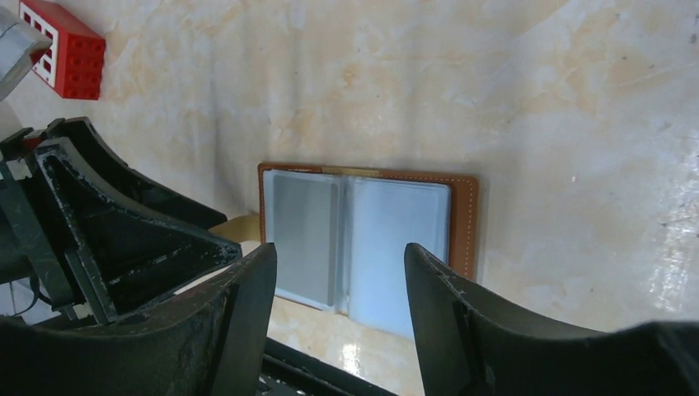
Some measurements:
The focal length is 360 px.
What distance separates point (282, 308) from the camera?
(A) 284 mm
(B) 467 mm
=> (A)
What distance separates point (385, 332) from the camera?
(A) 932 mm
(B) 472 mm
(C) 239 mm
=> (C)
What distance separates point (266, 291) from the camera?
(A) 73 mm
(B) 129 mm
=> (B)
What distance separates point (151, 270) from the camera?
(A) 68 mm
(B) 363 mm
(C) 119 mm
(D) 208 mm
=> (D)
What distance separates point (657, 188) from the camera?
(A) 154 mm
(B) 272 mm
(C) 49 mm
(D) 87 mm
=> (A)
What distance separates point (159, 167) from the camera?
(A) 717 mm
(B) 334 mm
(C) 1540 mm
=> (B)
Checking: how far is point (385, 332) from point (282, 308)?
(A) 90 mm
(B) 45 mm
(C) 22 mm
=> (A)
